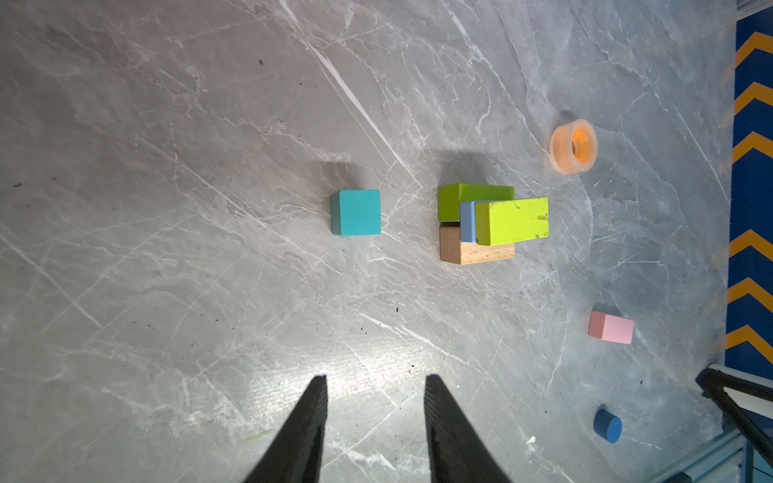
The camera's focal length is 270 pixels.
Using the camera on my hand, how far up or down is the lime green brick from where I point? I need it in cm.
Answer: up: 0.8
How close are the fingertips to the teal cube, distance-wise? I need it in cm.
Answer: 11.5
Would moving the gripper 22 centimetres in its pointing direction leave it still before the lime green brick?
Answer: no
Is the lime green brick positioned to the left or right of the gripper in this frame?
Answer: right
